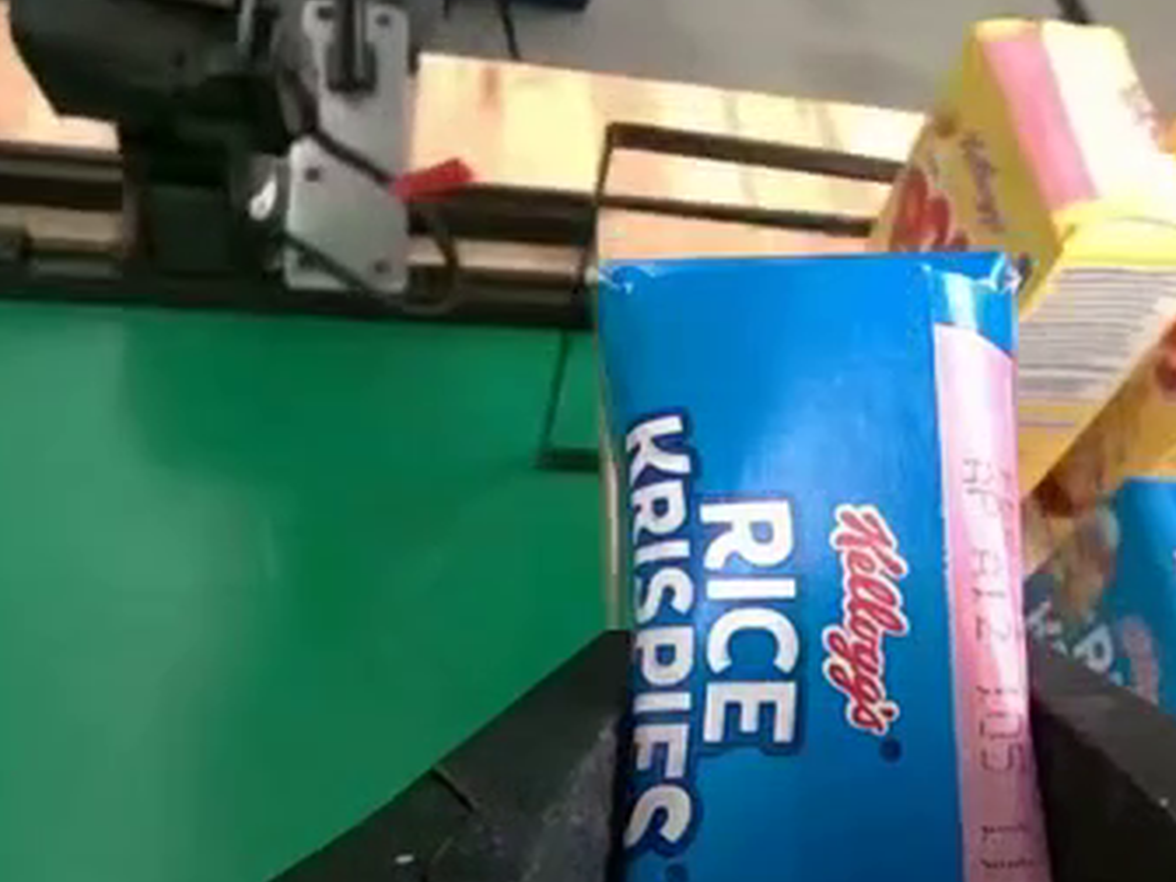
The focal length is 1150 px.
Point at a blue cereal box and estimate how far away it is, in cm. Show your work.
Location: (810, 544)
Edge pixels: (633, 694), (1021, 692)
Apparent size = √((1021 − 633)² + (694 − 692)²) = 388 px
True size ≈ 3.0 cm
Depth = focal length × true size / apparent size = 1150 × 3.0 / 388 = 8.9 cm
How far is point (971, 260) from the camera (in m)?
0.100
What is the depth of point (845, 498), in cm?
9.1
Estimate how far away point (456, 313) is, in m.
0.507
